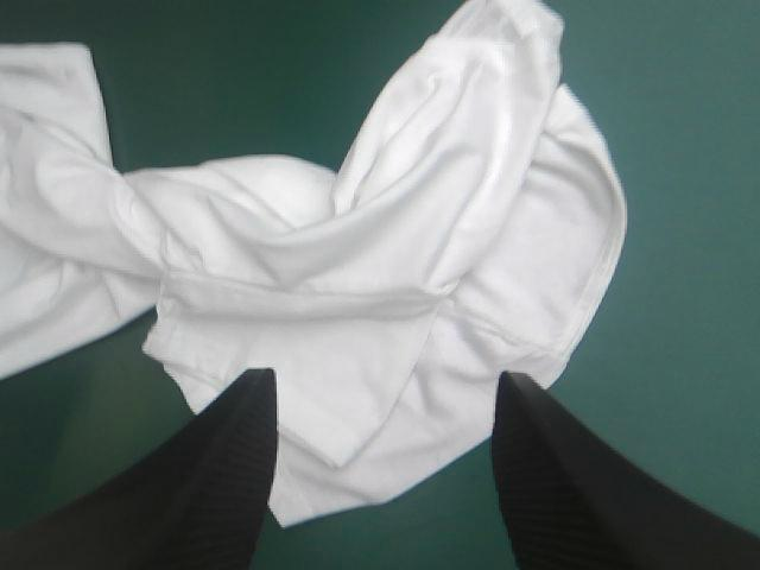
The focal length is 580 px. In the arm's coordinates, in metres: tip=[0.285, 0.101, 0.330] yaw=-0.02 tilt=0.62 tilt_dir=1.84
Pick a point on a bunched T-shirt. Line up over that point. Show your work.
Bunched T-shirt: pixel (393, 263)
Spot straight below the gripper: (456, 400)
Offset right in the picture ≈ -0.041 m
Offset up in the picture ≈ 0.086 m
Picture right, in the arm's axes = (cos(yaw), sin(yaw)) = (cos(-0.02), sin(-0.02)) = (1.000, -0.020)
Picture up, in the arm's axes = (-sin(yaw), cos(yaw)) = (0.020, 1.000)
Move = offset right × picture right + offset up × picture up = -0.041 × (1.000, -0.020) + 0.086 × (0.020, 1.000) = (-0.039, 0.087) m
New position = tip + move = (0.285, 0.101) + (-0.039, 0.087) = (0.246, 0.188) m
Distance to move = √((-0.039)² + 0.087²) = 0.095 m
Already lined up (within 0.02 m)? 0.095 ≥ 0.02, so no
